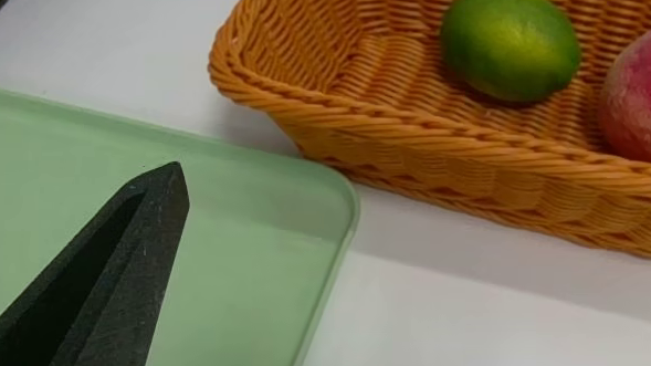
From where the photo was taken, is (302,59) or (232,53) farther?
(302,59)

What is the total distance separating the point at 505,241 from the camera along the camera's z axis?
38.2 cm

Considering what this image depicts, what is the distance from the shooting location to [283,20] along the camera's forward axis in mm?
404

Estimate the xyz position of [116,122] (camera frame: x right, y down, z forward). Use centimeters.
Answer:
(-12.0, -3.5, 43.3)

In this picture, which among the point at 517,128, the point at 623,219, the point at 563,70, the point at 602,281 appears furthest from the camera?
the point at 517,128

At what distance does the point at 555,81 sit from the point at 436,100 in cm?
7.7

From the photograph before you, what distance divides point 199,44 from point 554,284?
287mm

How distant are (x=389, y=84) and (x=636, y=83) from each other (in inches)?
6.09

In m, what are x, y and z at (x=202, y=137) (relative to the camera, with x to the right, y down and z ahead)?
(-0.069, -0.025, 0.420)

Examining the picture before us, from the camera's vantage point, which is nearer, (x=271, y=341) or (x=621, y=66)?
(x=271, y=341)

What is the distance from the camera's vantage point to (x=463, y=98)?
0.446 m

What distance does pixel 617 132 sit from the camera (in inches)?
14.90

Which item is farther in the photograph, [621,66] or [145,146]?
[145,146]

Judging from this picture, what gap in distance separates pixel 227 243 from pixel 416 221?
102 millimetres

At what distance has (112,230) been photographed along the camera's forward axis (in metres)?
0.102

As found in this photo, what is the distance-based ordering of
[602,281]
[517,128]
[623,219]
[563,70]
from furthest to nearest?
[517,128], [563,70], [602,281], [623,219]

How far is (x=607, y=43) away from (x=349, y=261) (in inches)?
8.72

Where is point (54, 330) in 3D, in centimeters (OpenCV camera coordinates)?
(-3.2, 1.8, 8.9)

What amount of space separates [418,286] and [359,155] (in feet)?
0.246

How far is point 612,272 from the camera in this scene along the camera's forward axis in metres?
0.365

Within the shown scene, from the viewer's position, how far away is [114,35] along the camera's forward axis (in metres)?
0.511

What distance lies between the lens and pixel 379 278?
36.8cm

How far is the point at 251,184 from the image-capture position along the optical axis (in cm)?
41.1
